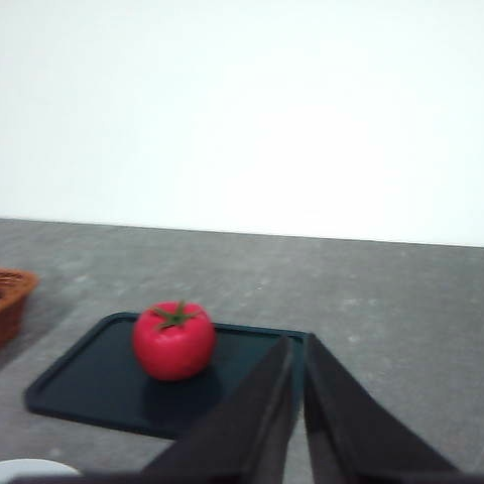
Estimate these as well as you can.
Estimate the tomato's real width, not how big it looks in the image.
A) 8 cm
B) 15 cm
A) 8 cm

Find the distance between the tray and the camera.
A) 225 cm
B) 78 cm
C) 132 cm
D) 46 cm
D) 46 cm

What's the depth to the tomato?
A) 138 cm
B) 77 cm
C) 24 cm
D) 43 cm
D) 43 cm

